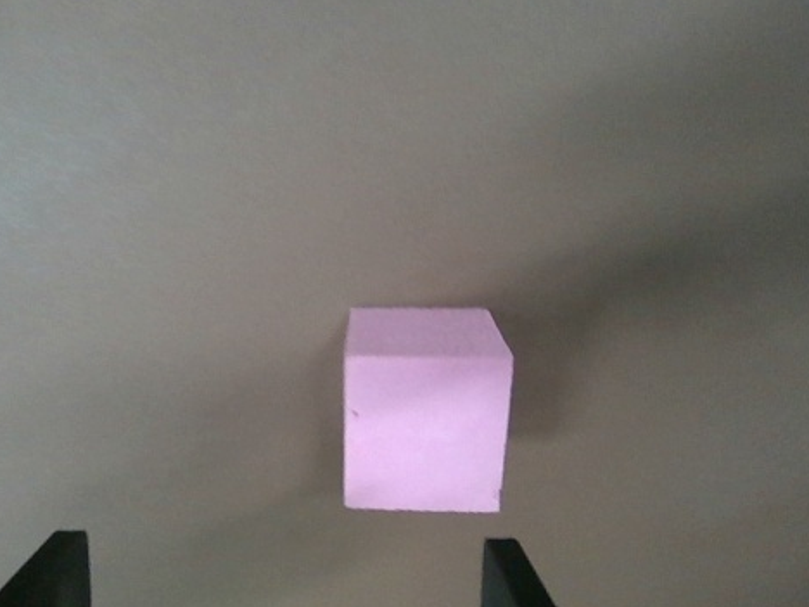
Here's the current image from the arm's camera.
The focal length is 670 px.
Say the move that gets the fingers lined up with the lone pink block at 429,408.
=> The move is 4.6 cm right and 2.3 cm up.
Could you estimate how far the lone pink block at 429,408 is from the camera?
=> 24.1 cm or so.
